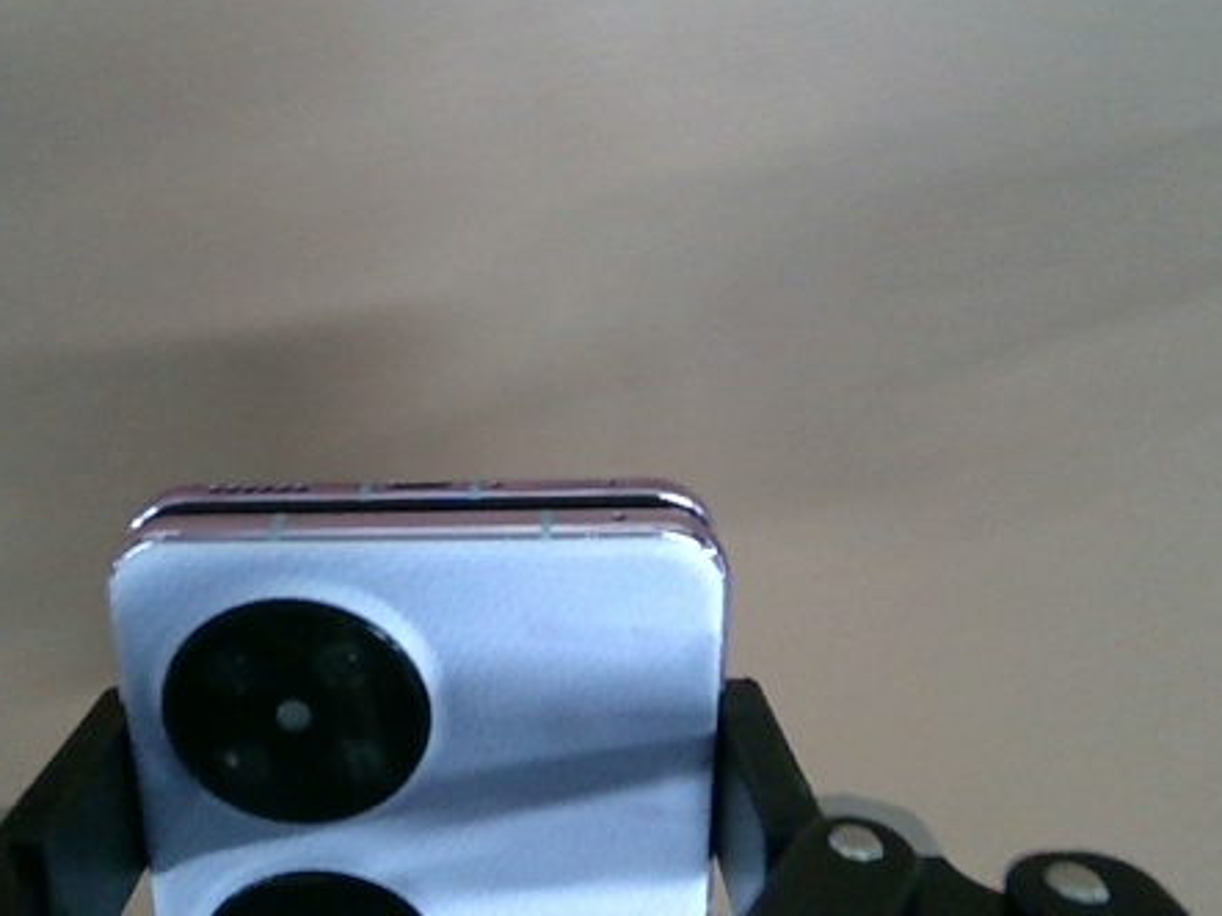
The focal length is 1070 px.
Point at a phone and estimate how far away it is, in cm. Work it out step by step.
Pixel: (420, 704)
Opposite edges: (131, 731), (713, 731)
Span in pixels = 713 - 131 = 582 px
Actual span ~ 7.2 cm
Depth = focal length * actual span / span in pixels = 1070 * 7.2 / 582 = 13.2 cm
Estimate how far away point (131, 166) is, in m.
0.220
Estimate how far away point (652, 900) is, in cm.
13.9
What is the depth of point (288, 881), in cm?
13.5
